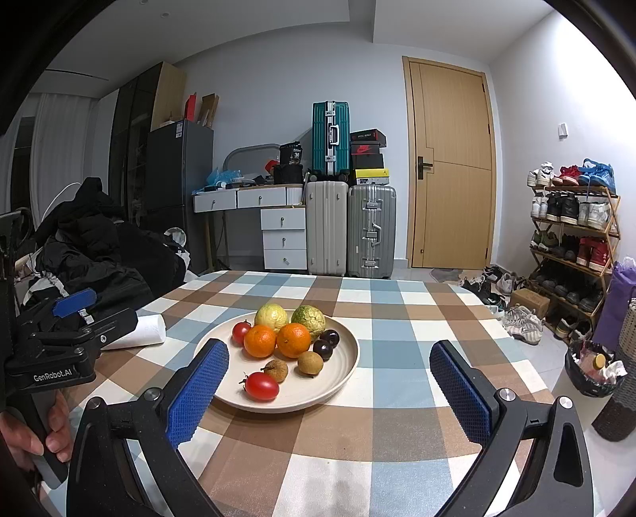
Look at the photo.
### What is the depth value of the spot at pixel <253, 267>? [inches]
Around 94.0in.

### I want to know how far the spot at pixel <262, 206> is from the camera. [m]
That's 2.003m.

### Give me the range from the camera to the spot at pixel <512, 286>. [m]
I'd estimate 1.610m.

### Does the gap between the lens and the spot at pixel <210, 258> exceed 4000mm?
no

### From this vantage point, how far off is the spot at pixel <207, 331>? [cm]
Maybe 36.4cm.

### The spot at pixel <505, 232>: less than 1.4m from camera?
no

